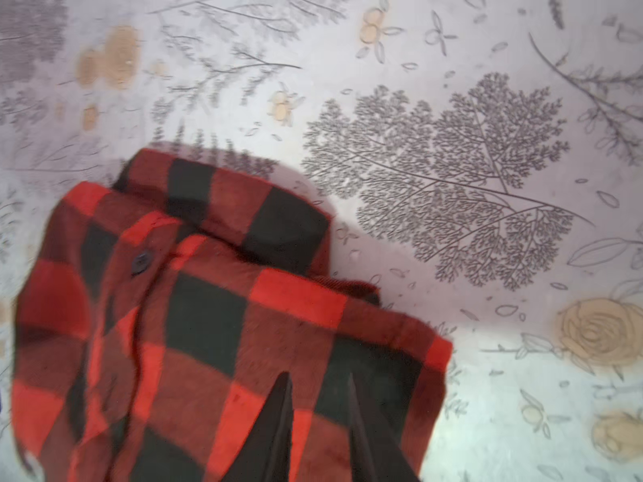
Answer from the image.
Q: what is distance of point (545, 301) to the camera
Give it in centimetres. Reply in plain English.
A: The depth of point (545, 301) is 12 centimetres.
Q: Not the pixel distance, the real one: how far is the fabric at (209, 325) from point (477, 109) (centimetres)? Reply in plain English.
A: Measured point to point, the fabric at (209, 325) and point (477, 109) are 16 centimetres apart.
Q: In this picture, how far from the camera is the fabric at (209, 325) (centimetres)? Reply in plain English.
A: The camera is separated from the fabric at (209, 325) by 13 centimetres.
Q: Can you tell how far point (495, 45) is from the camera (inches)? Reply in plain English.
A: The depth of point (495, 45) is 5 inches.
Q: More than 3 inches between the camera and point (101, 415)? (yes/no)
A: Yes.
